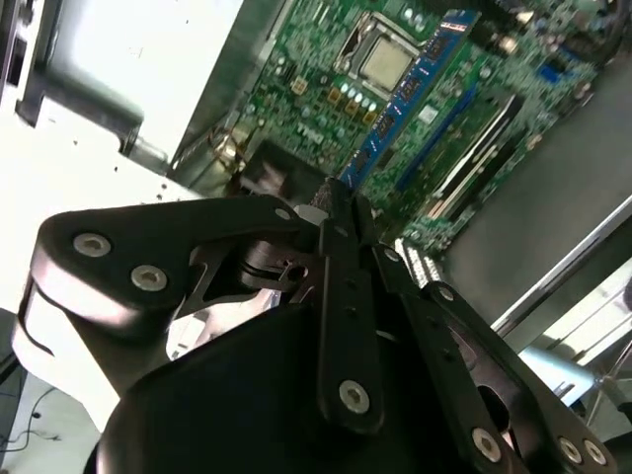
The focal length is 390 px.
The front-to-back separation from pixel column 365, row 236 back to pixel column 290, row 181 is 15.0 centimetres.
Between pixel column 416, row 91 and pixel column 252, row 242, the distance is 9.6 centimetres.
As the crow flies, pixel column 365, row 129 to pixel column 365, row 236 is 24.0 centimetres.
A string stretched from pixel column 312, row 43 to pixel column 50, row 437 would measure 212.4 centimetres.
